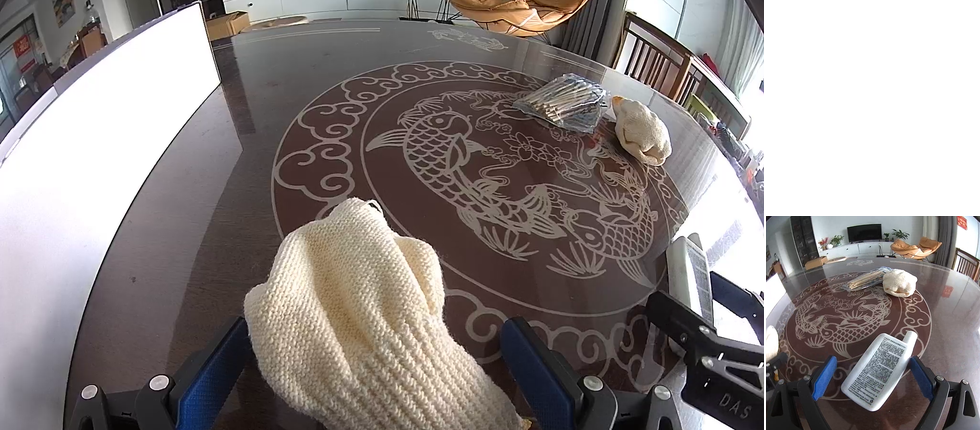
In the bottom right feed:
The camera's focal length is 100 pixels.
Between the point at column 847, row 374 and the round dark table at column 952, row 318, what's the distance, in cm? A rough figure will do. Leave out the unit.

20

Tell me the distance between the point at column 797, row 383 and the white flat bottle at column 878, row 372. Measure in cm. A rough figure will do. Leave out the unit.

8

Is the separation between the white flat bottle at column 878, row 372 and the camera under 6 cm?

No

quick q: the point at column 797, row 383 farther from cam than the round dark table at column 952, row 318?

No

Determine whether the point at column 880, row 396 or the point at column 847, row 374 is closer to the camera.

point at column 880, row 396

